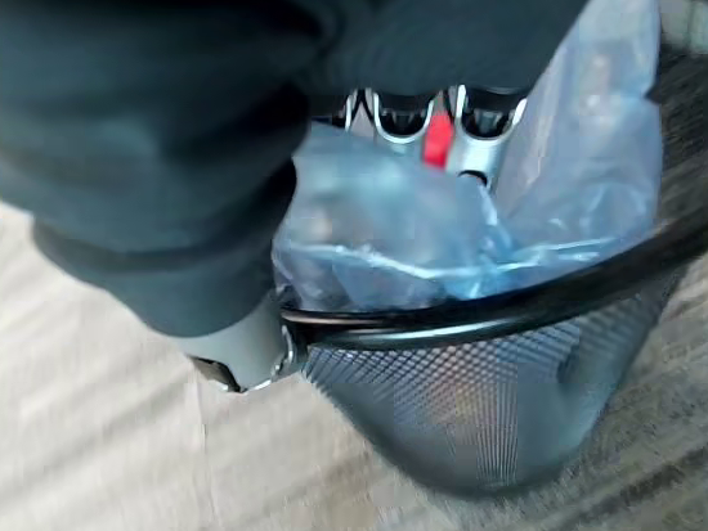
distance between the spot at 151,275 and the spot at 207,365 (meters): 0.046
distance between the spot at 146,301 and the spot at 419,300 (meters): 0.082
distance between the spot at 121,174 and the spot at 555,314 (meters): 0.115
